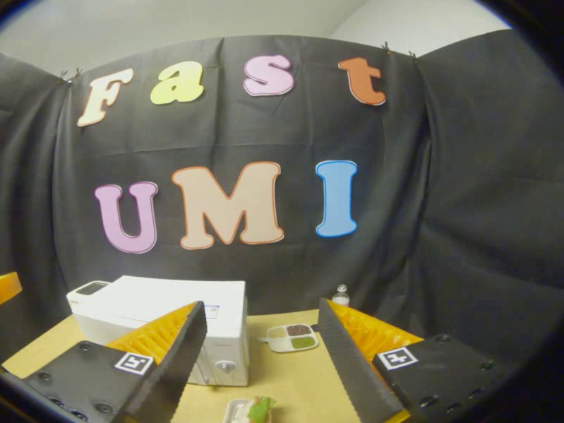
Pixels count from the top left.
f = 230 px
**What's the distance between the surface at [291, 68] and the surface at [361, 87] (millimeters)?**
About 299 mm, straight-line.

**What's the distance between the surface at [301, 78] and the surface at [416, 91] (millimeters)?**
About 550 mm, straight-line.

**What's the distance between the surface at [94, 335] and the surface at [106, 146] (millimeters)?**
About 739 mm, straight-line.

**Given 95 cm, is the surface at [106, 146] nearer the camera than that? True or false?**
True

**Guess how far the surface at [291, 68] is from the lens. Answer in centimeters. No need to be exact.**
The camera is 71 cm from the surface at [291, 68].

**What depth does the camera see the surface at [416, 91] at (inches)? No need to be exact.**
Somewhere near 29 in.

